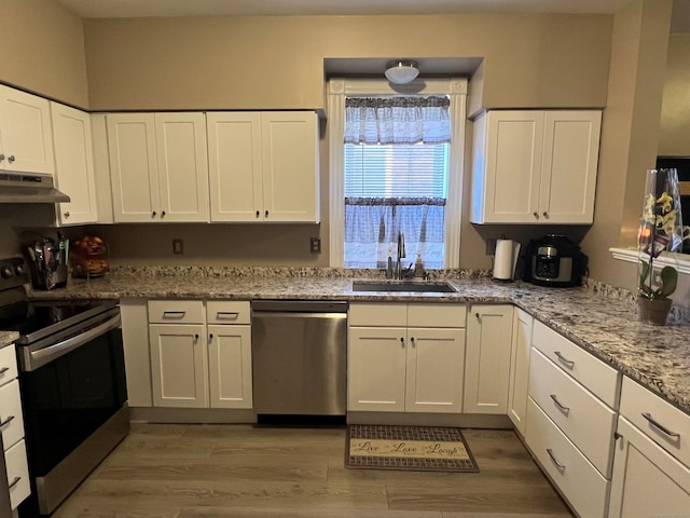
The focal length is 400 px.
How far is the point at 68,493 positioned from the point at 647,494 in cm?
257

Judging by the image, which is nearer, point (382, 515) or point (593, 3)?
point (382, 515)

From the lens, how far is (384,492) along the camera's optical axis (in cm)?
208

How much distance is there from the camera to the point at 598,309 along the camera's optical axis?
2193 mm

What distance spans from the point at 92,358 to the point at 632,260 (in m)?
3.11

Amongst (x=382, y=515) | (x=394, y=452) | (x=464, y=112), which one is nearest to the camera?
(x=382, y=515)

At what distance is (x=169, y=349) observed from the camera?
2.61 meters

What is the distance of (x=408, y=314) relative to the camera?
8.30 ft

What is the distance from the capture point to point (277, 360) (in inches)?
102

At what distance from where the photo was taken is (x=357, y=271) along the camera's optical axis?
10.2ft

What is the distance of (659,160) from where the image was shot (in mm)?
2973

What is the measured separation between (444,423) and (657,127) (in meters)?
2.22

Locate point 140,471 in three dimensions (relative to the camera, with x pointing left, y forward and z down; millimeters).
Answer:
(1150, 2248, 1192)

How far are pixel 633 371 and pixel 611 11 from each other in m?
2.32

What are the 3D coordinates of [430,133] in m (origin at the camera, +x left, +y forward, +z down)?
(-0.65, 3.01, -0.95)

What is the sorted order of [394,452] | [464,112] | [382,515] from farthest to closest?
[464,112] → [394,452] → [382,515]

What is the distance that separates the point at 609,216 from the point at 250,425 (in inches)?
106

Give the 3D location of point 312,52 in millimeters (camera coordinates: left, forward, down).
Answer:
(216, 2621, -1355)

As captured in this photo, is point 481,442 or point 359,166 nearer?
point 481,442

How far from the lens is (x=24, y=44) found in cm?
220

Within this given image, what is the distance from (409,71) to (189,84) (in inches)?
57.8

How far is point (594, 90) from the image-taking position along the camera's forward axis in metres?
2.57

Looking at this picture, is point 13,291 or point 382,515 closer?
point 382,515
